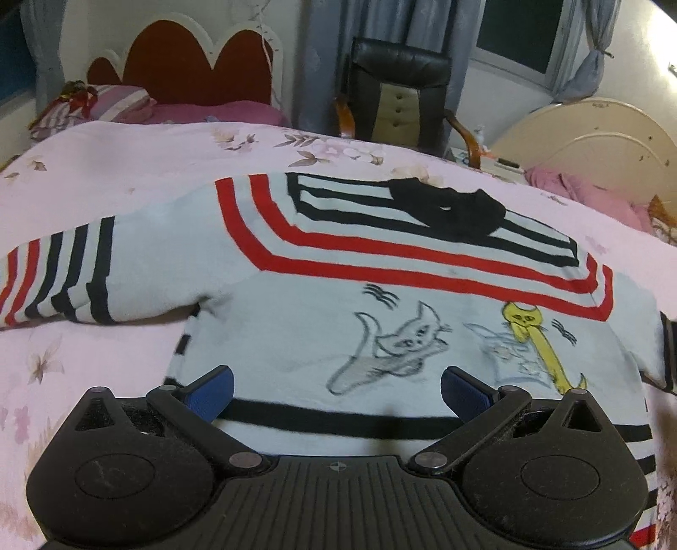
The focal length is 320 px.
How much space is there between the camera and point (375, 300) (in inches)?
10.04

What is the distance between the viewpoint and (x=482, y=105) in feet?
4.25

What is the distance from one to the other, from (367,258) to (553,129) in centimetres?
162.3

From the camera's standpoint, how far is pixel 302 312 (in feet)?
0.79

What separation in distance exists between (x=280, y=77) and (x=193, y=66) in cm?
48.1

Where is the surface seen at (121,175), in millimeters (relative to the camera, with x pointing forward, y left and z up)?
(342, 307, 159)

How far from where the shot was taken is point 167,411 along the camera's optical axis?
0.08 m

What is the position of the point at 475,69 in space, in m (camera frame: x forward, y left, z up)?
(1.168, -0.638, 1.065)

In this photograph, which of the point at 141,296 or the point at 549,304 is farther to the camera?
the point at 549,304

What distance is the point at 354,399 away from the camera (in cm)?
19.9

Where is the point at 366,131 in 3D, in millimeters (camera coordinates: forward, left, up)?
(1169, -94, 636)

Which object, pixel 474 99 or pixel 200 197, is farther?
pixel 474 99

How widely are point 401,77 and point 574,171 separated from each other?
3.641 ft

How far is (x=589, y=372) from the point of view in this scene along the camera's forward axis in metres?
0.22

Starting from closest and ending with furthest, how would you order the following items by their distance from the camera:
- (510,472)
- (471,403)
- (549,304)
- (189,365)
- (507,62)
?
1. (510,472)
2. (471,403)
3. (189,365)
4. (549,304)
5. (507,62)

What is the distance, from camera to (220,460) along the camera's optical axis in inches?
2.40

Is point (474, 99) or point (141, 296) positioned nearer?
point (141, 296)

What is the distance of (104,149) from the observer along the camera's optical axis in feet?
1.27

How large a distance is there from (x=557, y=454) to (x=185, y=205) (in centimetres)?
35.4

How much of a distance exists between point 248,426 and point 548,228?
0.43 metres

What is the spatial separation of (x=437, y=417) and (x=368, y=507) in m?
0.16

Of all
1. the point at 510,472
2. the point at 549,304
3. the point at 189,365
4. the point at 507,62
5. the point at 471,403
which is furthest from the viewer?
the point at 507,62

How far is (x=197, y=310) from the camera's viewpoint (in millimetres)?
234
